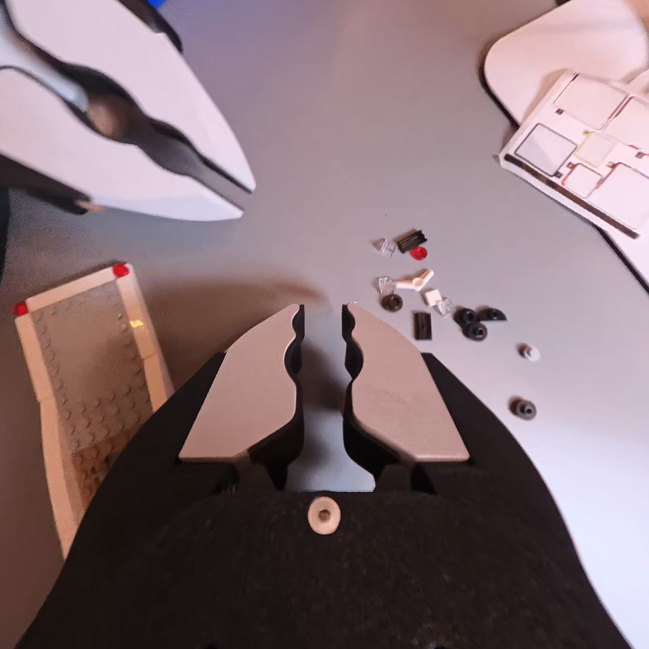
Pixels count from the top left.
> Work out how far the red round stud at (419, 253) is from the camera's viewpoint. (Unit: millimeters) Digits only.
163
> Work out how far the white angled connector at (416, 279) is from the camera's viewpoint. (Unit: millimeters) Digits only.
157
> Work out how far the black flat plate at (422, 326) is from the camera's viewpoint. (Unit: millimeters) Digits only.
155
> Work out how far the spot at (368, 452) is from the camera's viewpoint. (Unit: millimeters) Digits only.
70
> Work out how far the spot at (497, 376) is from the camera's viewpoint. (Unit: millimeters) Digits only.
153
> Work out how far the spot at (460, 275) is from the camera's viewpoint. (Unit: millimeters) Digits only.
162
